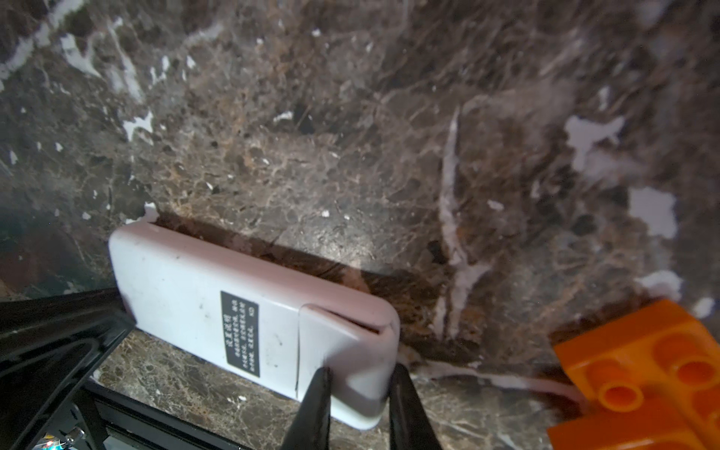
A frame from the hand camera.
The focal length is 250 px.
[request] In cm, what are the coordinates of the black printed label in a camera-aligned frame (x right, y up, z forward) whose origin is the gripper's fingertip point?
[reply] (-4.5, 1.4, 0.5)
